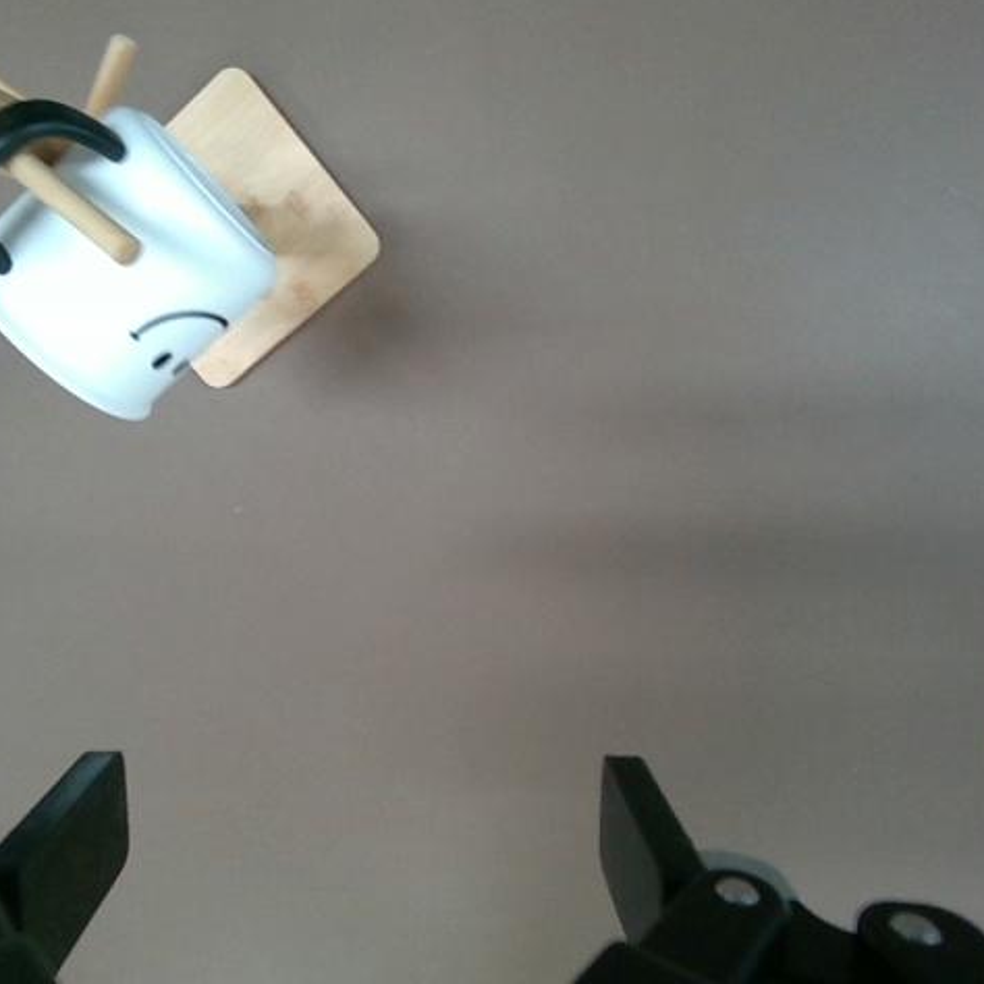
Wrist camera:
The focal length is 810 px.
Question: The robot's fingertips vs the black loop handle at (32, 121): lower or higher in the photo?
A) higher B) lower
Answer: B) lower

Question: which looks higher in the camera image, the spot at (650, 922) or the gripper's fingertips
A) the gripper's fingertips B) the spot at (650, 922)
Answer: A) the gripper's fingertips

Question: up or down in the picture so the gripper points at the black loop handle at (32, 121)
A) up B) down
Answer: A) up

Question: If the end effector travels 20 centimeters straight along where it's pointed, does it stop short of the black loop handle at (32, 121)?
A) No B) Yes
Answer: A) No

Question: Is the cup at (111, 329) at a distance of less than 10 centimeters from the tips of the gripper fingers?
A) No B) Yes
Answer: A) No

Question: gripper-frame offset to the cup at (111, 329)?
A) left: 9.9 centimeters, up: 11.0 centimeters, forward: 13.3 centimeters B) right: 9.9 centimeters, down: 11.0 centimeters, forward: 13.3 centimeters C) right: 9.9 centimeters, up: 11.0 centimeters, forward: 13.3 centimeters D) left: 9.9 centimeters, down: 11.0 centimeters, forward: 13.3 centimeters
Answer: A) left: 9.9 centimeters, up: 11.0 centimeters, forward: 13.3 centimeters

